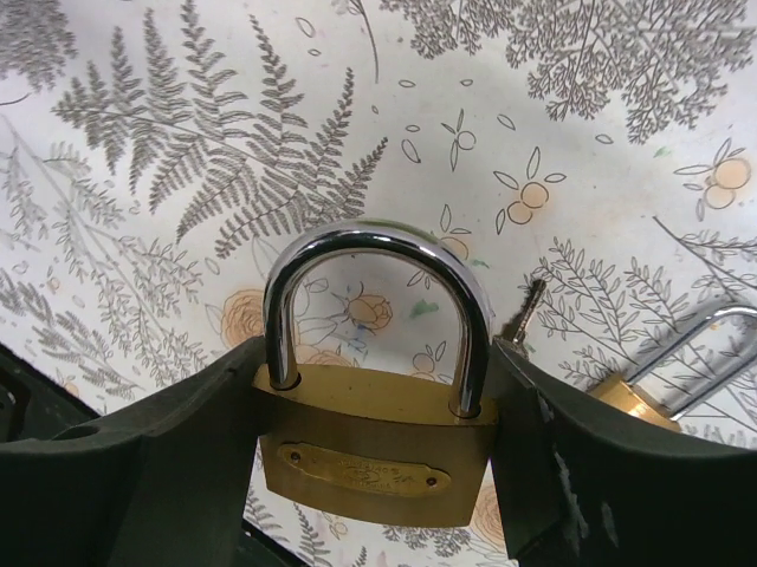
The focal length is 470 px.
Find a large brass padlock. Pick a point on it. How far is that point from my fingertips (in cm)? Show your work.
Where the fingertips would meet: at (374, 348), depth ≈ 14.9 cm
Large brass padlock: at (369, 445), depth ≈ 11.9 cm
Ahead = object depth − fingertip depth = 11.9 − 14.9 = -3.0 cm
Right of the fingertips ≈ -0.1 cm
Down from the fingertips ≈ 2.1 cm
Total distance = √(ahead² + right² + down²) = √((-3.0)² + (-0.1)² + 2.1²) = 3.7 cm
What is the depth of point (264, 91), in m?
0.182
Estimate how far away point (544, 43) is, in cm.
15.1
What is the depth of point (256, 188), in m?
0.196
